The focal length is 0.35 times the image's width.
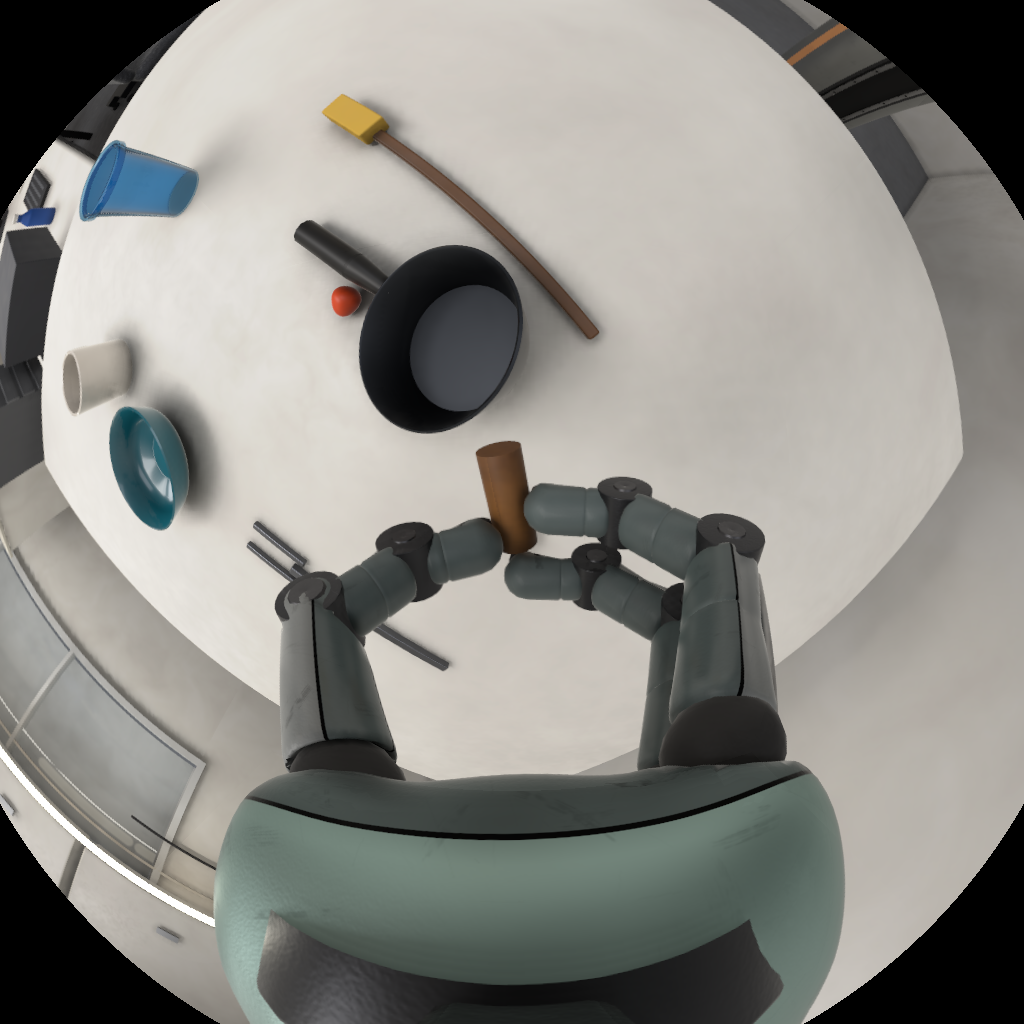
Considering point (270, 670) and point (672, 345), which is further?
point (270, 670)

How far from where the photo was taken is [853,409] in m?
0.239

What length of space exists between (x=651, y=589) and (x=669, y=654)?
22mm

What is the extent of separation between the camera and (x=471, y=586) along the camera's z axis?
0.348 meters

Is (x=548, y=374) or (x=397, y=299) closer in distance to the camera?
(x=397, y=299)

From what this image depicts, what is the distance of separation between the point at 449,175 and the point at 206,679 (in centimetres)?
309.9

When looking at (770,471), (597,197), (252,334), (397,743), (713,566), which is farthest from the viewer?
(397,743)

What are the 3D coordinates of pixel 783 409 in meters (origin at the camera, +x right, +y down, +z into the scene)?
(0.249, -0.094, 0.250)

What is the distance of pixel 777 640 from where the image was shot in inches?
15.52

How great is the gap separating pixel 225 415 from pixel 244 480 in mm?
72

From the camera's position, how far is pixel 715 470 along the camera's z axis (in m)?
0.282

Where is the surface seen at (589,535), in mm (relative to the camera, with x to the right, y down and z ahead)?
(22, 7, 100)

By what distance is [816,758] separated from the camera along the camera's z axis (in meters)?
0.344

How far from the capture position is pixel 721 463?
278 mm

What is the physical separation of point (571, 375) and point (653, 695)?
9.21 inches

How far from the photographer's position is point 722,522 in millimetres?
74

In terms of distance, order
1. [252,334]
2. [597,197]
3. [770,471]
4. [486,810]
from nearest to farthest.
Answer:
[486,810], [597,197], [252,334], [770,471]

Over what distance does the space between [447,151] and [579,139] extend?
0.100 metres

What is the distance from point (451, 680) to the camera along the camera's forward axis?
16.79 inches

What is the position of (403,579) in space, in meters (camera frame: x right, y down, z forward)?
(-0.030, 0.019, 0.094)

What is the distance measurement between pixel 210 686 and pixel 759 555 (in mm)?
3100

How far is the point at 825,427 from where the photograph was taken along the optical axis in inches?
9.93

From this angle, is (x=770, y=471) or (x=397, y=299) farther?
(x=770, y=471)
